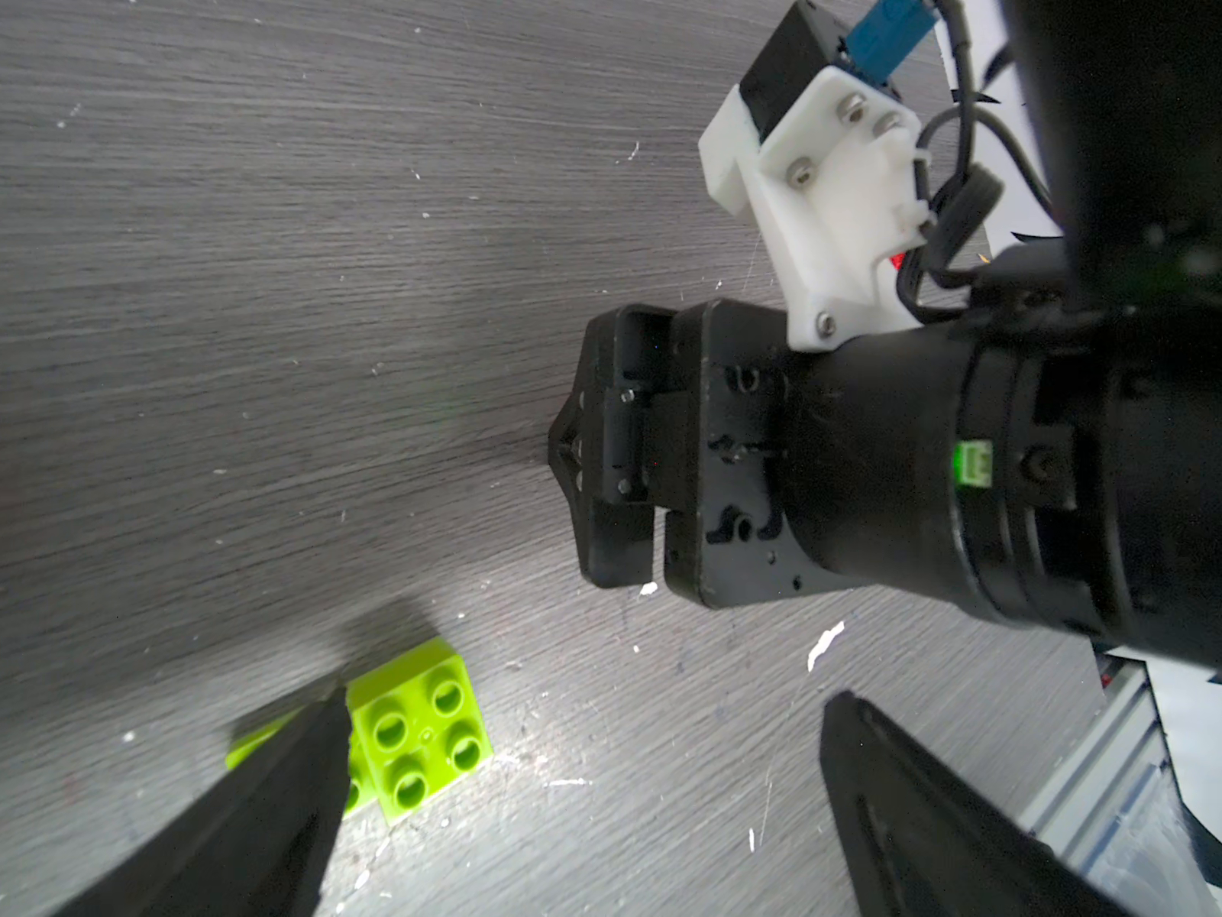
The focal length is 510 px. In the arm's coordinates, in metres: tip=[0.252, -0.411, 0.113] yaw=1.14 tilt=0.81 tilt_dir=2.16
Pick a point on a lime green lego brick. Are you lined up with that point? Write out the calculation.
Lime green lego brick: at (421, 734)
Going straight down, the gripper lands at: (468, 666)
Gap right in the picture: about -0.014 m
Gap up in the picture: about -0.016 m
Picture right, in the arm's axes = (cos(yaw), sin(yaw)) = (cos(1.14), sin(1.14)) = (0.418, 0.909)
Picture up, in the arm's axes = (-sin(yaw), cos(yaw)) = (-0.909, 0.418)
Move = gap right * picture right + gap up * picture up = -0.014 * (0.418, 0.909) + (-0.016) * (-0.909, 0.418) = (0.009, -0.019) m
New position = tip + move = (0.252, -0.411) + (0.009, -0.019) = (0.261, -0.430) m
Length of the move = sqrt(0.009^2 + (-0.019)^2) = 0.021 m
Lined up (within 0.02 m)? 0.021 >= 0.02, so no
